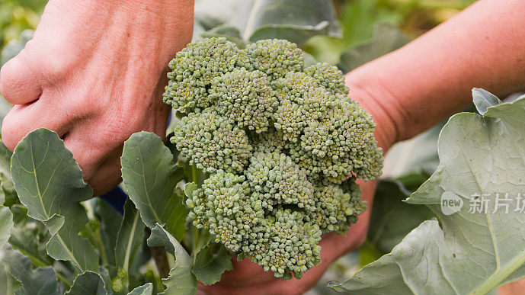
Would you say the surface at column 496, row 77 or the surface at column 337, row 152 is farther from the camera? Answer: The surface at column 496, row 77 lies farther out.
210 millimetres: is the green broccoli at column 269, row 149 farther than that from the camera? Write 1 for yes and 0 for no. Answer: 1
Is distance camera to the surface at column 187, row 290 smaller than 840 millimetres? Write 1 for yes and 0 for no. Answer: 1
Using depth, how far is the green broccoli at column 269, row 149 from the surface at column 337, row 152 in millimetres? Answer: Just about 43 millimetres.
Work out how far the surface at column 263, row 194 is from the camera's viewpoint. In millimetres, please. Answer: Maybe 435 millimetres.
